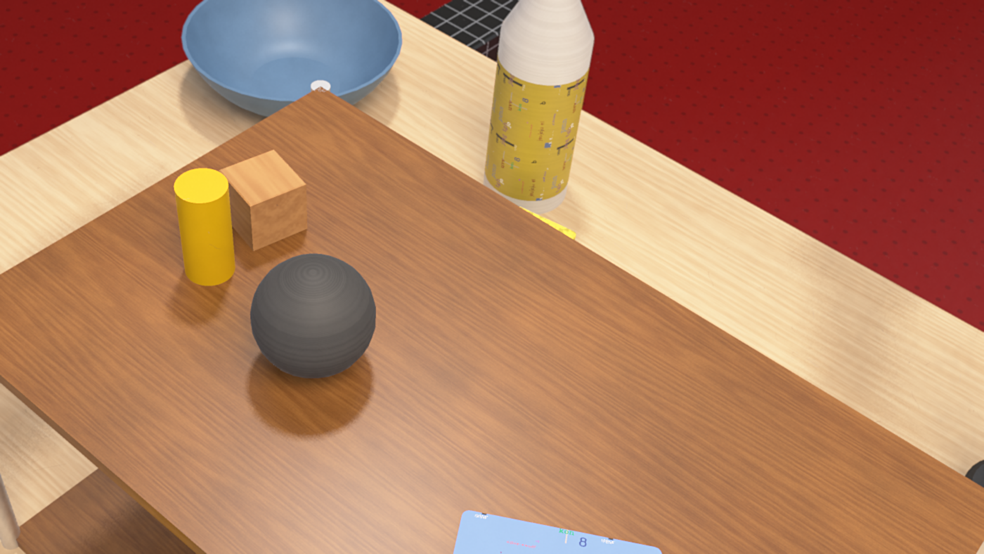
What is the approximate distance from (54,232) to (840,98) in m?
2.039

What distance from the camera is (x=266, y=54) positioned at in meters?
1.043

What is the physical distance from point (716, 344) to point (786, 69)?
2.165 metres

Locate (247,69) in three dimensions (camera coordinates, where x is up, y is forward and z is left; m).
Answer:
(0.179, 1.026, 0.212)

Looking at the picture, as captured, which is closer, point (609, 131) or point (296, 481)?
point (296, 481)

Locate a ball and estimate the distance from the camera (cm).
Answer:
(313, 316), 51.0 cm

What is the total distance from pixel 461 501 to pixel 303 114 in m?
0.277

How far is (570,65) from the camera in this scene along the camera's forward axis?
839mm

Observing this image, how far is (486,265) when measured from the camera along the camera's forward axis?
0.612 m

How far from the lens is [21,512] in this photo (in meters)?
0.707

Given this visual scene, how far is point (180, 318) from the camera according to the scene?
1.862 feet

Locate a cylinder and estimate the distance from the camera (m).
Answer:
[205,226], 0.556 m

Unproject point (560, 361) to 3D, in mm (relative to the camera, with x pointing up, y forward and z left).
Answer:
(-41, 571, -33)

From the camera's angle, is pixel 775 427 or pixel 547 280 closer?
pixel 775 427

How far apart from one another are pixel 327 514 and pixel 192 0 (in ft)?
7.523

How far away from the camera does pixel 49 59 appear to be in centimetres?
240.4

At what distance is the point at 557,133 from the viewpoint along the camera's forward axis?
2.890 ft

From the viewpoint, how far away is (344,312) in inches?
20.30

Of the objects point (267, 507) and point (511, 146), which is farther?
point (511, 146)
